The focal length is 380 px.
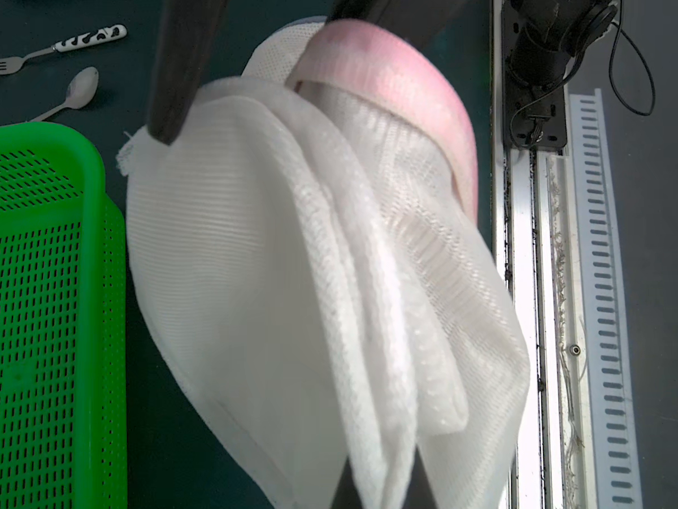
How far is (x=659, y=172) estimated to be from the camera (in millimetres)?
380

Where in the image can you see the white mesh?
[289, 261]

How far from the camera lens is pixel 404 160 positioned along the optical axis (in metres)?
0.081

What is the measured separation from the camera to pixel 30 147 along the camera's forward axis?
366 mm

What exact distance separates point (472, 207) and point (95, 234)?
0.329m

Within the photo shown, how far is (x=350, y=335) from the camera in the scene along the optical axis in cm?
7.4

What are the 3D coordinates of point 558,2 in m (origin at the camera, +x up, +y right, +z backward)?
(0.208, 0.194, -0.305)

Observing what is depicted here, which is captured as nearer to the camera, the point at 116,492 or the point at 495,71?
the point at 116,492

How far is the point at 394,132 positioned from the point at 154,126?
0.060m

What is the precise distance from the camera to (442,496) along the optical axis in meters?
0.093

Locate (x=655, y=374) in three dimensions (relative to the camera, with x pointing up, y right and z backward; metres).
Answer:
(-0.108, 0.304, -0.335)

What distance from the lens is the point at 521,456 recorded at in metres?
0.336

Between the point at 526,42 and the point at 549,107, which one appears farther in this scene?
the point at 549,107

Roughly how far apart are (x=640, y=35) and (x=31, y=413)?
0.763 meters

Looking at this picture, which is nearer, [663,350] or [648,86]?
[663,350]

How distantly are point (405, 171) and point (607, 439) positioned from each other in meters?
0.384

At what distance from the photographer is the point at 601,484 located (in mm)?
322

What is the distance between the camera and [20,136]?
360 mm
